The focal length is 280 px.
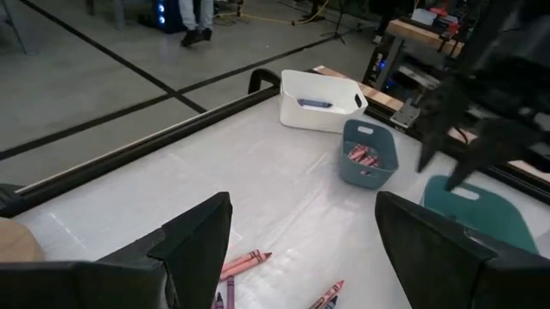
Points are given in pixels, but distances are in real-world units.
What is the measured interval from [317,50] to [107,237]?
11.116 feet

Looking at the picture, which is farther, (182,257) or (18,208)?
(18,208)

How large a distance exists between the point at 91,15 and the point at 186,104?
2163 mm

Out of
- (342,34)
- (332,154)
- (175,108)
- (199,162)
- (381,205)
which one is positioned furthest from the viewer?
(342,34)

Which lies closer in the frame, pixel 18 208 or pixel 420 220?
pixel 420 220

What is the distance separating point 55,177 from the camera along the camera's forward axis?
1.403ft

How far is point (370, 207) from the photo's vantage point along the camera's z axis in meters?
0.51

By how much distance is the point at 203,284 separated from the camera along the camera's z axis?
7.9 cm

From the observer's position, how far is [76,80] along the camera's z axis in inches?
83.49

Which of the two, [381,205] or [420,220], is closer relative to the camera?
[420,220]

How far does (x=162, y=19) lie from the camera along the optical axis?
301.4 centimetres

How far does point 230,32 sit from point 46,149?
2.49m

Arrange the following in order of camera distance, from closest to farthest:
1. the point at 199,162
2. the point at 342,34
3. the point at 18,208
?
the point at 18,208 → the point at 199,162 → the point at 342,34

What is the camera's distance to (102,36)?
281.0cm

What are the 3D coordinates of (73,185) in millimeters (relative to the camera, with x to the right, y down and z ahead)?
(-312, 48, 434)

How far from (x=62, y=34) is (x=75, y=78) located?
0.99m

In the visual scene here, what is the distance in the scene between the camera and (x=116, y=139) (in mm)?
1684

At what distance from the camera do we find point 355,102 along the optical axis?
29.91 inches

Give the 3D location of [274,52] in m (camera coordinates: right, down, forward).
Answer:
(-0.009, -1.142, 3.132)

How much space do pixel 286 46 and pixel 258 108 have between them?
286.8cm

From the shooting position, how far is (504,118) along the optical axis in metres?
0.23

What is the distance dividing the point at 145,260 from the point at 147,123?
6.473ft

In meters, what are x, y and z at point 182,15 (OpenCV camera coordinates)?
(-0.934, -1.402, 2.836)
